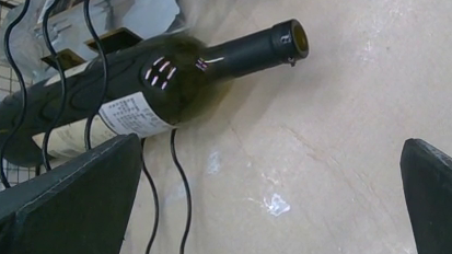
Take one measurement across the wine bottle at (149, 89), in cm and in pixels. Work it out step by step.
True span ~ 7.0 cm
Opposite edges: (134, 46), (164, 130)
Span in the image = sqrt((164 - 134)**2 + (130 - 46)**2) = 89 px
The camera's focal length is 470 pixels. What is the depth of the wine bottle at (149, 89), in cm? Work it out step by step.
Distance = focal length * true span / span in the image = 470 * 7.0 / 89 = 37.0 cm
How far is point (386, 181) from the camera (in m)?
0.343
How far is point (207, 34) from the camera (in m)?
0.438
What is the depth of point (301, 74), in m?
0.391
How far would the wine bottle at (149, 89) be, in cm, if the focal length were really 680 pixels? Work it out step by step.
Distance = focal length * true span / span in the image = 680 * 7.0 / 89 = 53.5 cm
